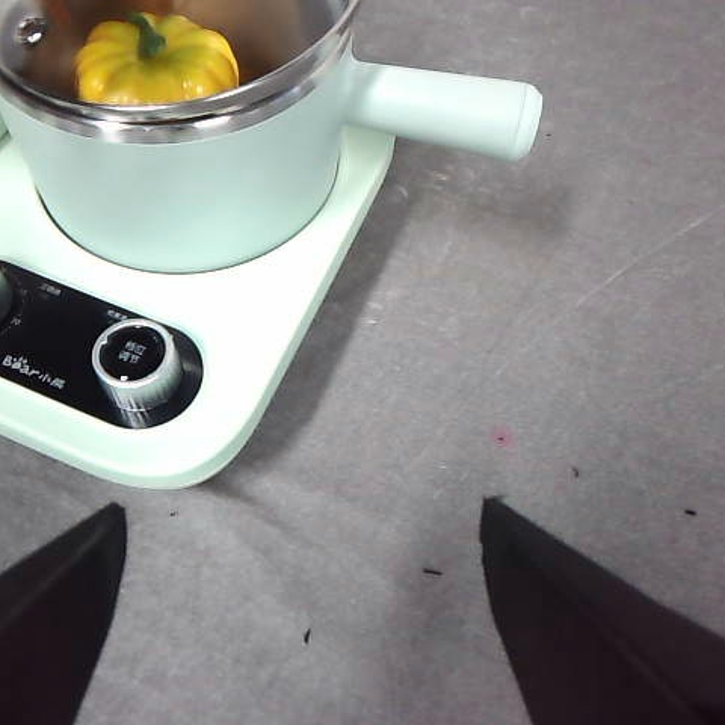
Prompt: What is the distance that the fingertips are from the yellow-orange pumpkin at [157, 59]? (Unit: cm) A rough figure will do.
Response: 26 cm

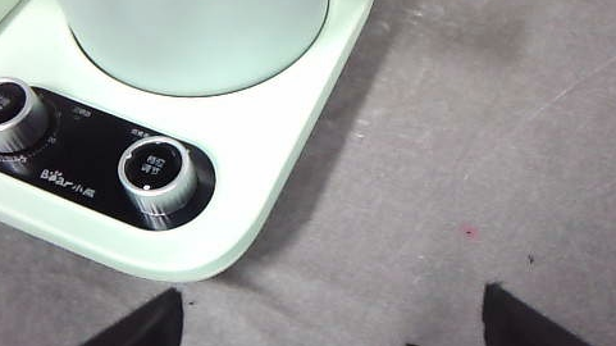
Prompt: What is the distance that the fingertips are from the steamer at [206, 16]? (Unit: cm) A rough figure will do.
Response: 18 cm

